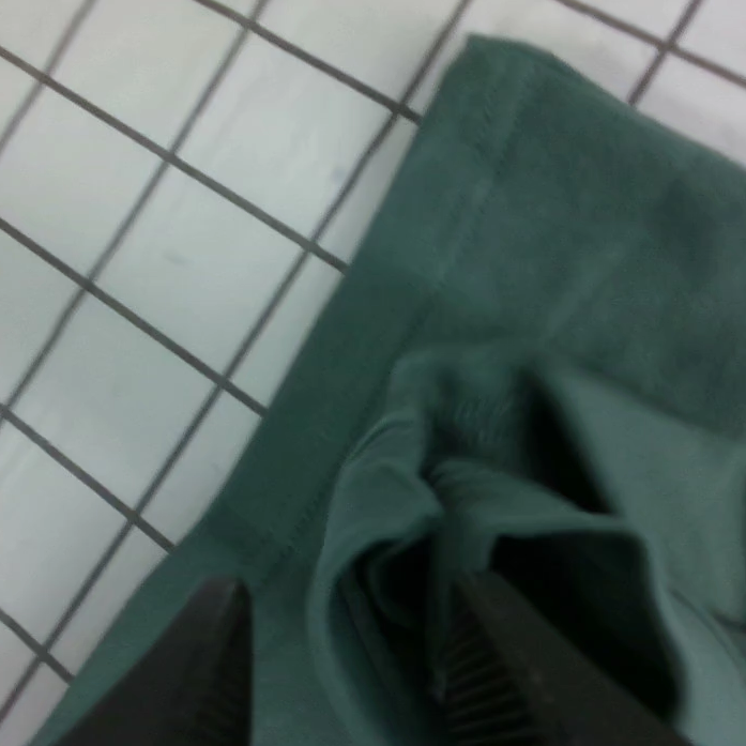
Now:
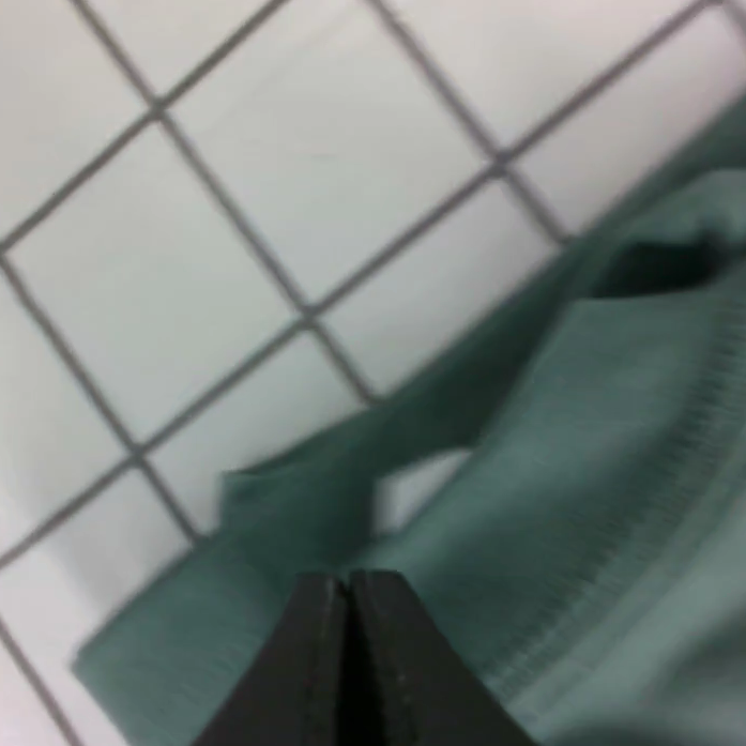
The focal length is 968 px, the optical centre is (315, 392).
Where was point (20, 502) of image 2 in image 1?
out of view
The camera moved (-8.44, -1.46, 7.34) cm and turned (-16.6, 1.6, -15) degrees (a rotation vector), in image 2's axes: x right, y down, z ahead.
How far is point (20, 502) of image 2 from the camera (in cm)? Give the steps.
Same point in image 1: out of view, so can't triangulate
Estimated depth ≈ 18.0 cm
